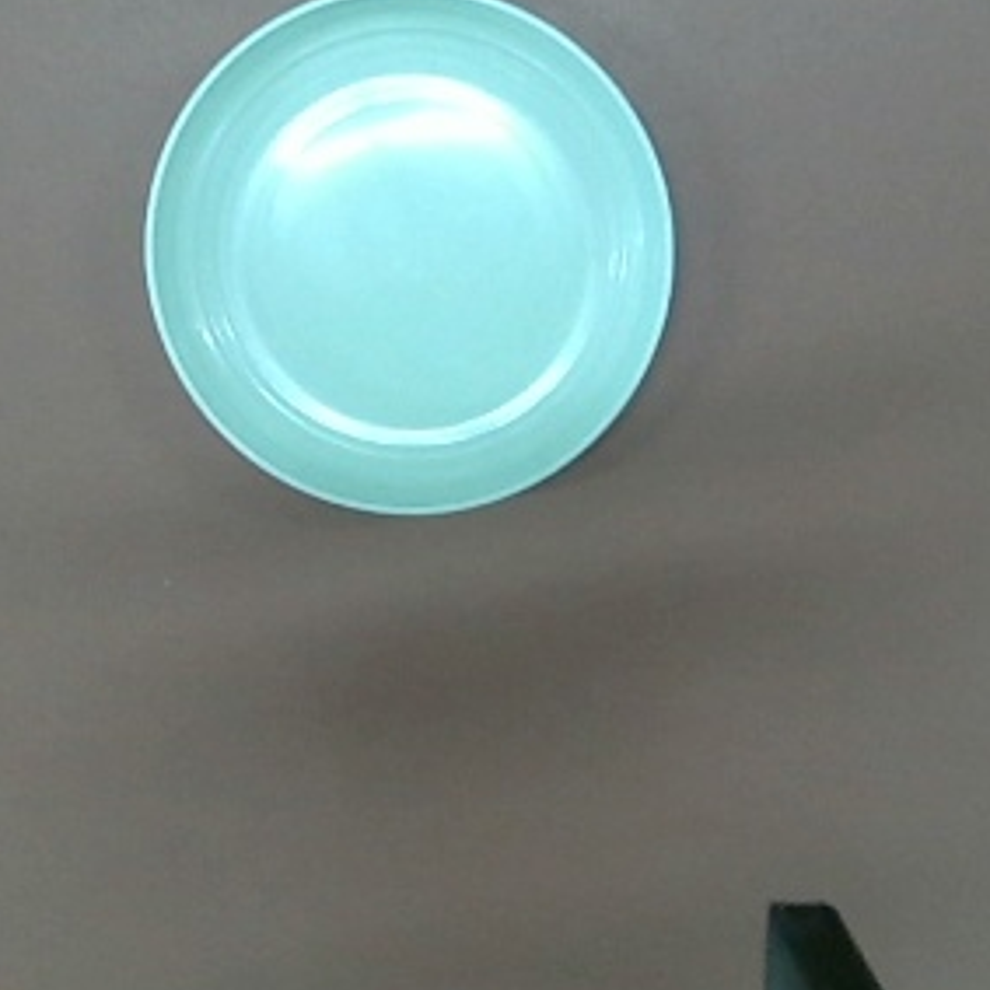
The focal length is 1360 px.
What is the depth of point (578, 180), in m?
0.519
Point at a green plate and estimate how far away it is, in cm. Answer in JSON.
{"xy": [411, 204], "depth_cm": 52.3}
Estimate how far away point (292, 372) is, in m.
0.535
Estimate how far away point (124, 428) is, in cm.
54.6
